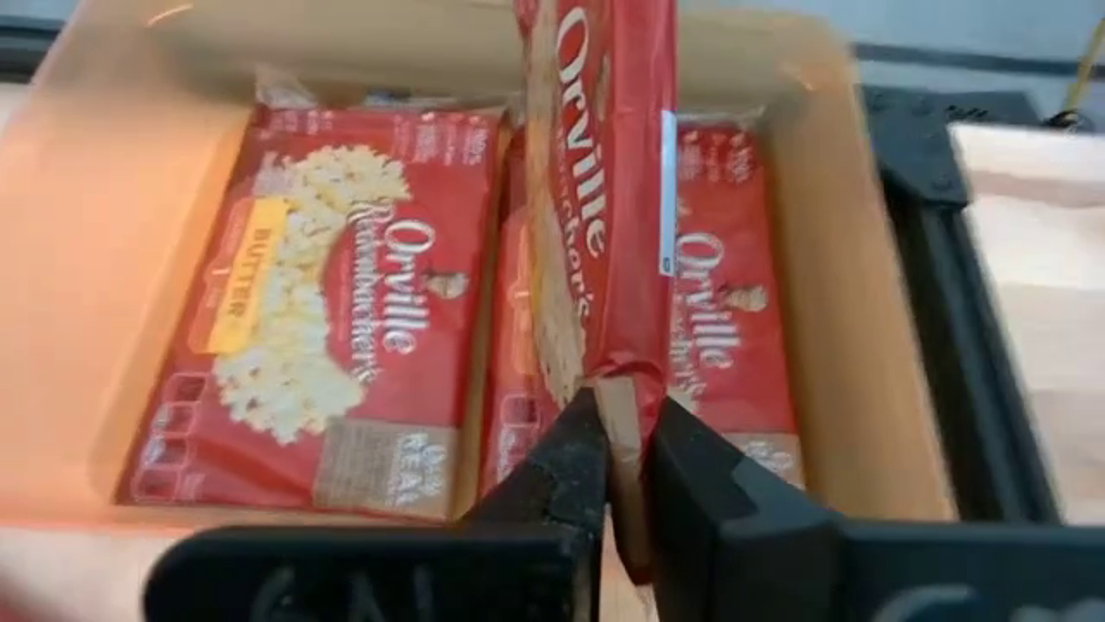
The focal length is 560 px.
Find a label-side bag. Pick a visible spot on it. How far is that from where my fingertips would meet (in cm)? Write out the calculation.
Where the fingertips would meet: pixel (608, 409), depth ≈ 10.9 cm
Label-side bag: pixel (304, 417), depth ≈ 16.7 cm
Forward = object depth − fingertip depth = 16.7 − 10.9 = 5.8 cm
Right of the fingertips ≈ -8.5 cm
Down from the fingertips ≈ 1.2 cm
Straight-line distance = √(forward² + right² + down²) = √(5.8² + (-8.5)² + 1.2²) = 10.4 cm
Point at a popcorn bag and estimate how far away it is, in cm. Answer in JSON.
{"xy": [599, 42], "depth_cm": 9.6}
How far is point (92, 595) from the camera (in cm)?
16.1
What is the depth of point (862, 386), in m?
0.165
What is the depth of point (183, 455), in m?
0.162
